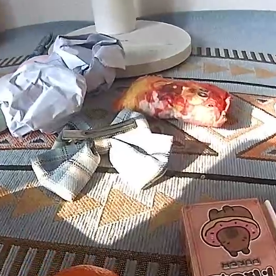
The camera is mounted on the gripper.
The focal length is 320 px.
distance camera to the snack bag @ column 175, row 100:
0.23 meters.
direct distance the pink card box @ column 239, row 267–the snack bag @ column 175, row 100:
0.14 meters.
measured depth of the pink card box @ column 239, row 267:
0.12 meters.
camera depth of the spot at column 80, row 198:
0.18 meters.
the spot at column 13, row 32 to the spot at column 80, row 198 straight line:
0.38 meters.
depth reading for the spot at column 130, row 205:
0.17 meters.
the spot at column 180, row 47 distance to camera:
0.32 meters.
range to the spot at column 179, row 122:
0.24 meters.
